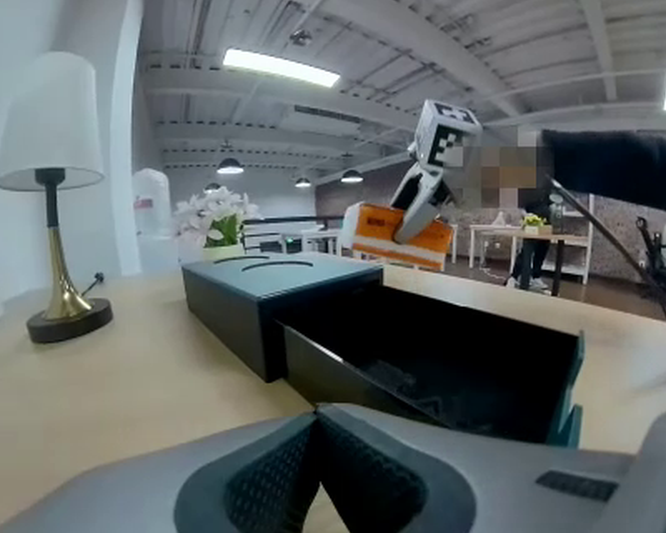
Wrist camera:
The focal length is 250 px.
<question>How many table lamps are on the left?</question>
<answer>Just one</answer>
<question>Which one's further back, point (129, 184) or point (380, 443)?</question>
<answer>point (129, 184)</answer>
<question>How much more remote from the camera is the open drawer located at (443, 357) than point (237, 457), in centimetres? Digits only.</question>
<answer>14.3</answer>
<question>Estimate, in the real 3D scene, the distance from the open drawer located at (443, 357) to point (380, 443). (Unit: centimetres) Digits only.</question>
<answer>15.9</answer>
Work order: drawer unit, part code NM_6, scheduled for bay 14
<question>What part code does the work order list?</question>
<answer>NM_6</answer>
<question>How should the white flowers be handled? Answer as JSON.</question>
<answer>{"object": "white flowers", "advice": "Move them by holding the pot, and avoid squeezing the petals."}</answer>
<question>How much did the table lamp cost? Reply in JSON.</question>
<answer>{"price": null, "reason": "The photo can't show what the lamp cost."}</answer>
